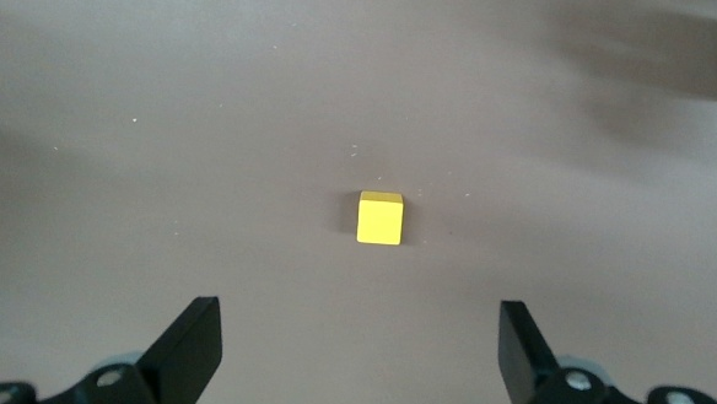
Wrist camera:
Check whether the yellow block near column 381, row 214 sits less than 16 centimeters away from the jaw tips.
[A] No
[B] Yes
A
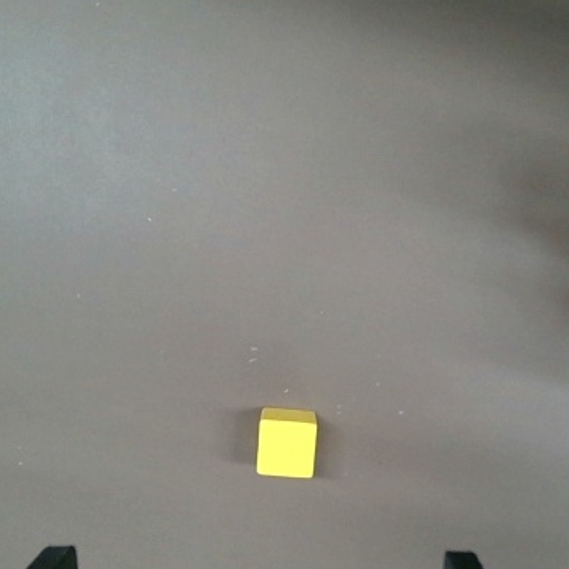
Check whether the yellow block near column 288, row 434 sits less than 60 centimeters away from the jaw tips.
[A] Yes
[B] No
A
